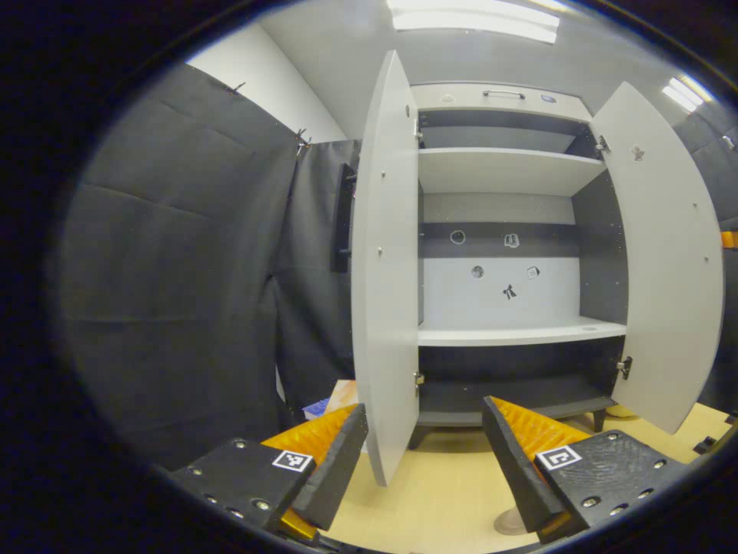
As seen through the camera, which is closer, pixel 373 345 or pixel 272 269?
pixel 373 345

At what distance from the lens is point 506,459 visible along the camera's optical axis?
0.244ft

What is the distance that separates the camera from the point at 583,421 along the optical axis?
1.226 ft

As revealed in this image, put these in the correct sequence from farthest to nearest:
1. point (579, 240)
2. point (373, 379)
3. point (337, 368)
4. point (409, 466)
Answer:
1. point (337, 368)
2. point (579, 240)
3. point (409, 466)
4. point (373, 379)

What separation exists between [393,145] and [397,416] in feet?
1.433

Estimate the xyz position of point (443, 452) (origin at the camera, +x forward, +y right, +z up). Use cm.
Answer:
(43.9, 15.5, -49.5)

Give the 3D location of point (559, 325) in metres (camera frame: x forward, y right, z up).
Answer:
(0.508, 0.508, -0.151)

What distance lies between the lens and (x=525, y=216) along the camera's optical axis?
0.645 meters

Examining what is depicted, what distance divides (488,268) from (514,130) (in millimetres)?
502

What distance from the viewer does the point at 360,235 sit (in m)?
0.231

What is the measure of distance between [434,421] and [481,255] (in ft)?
1.794

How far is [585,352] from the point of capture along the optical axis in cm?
47.6

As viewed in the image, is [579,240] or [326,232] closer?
[579,240]

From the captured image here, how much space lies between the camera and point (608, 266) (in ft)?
1.333

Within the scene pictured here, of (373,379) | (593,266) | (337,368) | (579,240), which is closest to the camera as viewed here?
(373,379)

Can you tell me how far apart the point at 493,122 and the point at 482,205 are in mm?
313

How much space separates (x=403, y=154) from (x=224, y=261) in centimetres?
79.7

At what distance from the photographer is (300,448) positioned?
9.2 cm

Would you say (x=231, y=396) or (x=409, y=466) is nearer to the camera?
(x=409, y=466)

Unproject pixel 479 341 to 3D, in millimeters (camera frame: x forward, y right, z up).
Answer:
(411, 202, -138)

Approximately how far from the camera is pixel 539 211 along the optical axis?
629 millimetres

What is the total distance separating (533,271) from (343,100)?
2.797m

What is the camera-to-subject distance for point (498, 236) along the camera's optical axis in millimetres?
674
